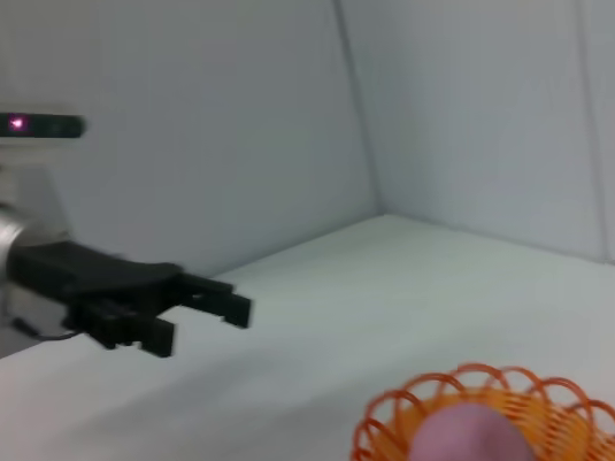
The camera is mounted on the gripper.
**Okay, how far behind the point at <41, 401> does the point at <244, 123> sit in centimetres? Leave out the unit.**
24.1

